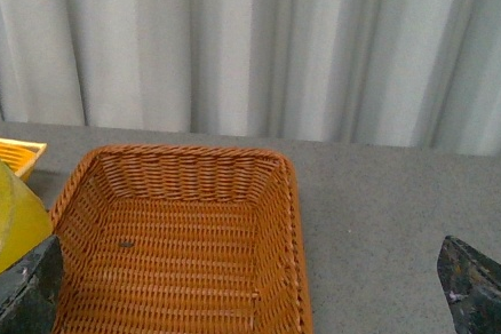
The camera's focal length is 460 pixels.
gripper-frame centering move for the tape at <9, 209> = 4.4 inches to the left, 3.1 inches down
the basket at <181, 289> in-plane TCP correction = 1.2 inches to the left, 10.5 inches down
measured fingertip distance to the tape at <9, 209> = 7.0 inches
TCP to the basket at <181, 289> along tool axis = 9.0 inches
